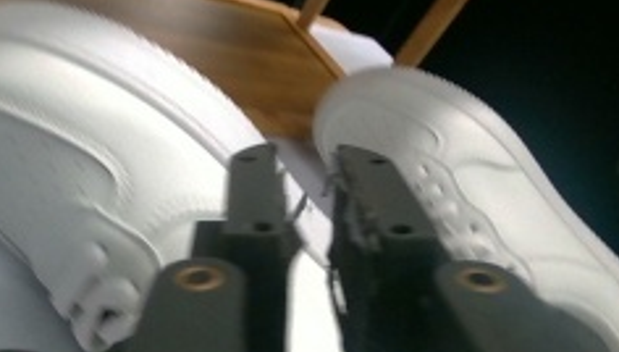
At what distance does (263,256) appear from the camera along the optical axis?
84mm

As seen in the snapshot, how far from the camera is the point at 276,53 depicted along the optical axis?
0.54m

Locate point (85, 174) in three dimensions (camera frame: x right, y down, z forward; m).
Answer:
(-0.073, 0.000, 0.181)

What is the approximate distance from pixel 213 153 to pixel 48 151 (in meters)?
0.06

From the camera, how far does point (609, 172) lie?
121.1cm

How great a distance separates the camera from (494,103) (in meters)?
1.36

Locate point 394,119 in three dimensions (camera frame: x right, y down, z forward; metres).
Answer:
(0.052, -0.035, 0.363)

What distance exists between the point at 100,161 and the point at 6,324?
0.08 m

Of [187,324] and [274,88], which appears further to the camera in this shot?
[274,88]

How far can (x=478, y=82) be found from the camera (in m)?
1.38

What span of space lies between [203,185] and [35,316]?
0.10 metres

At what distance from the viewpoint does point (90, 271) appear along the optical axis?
17.8 centimetres

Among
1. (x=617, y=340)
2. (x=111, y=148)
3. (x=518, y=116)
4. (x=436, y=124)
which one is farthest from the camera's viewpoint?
(x=518, y=116)

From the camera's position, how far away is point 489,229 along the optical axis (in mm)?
322

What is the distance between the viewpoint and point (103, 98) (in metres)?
0.19

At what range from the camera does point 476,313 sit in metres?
0.07

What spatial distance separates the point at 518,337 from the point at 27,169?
16.9cm

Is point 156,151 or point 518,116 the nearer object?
point 156,151

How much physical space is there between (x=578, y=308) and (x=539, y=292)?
1.03 inches

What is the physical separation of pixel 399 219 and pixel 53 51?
0.15m

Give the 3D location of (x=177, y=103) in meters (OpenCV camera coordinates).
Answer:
(-0.046, -0.025, 0.196)

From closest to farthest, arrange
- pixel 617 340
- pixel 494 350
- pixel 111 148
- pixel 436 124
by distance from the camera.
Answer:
pixel 494 350
pixel 111 148
pixel 617 340
pixel 436 124
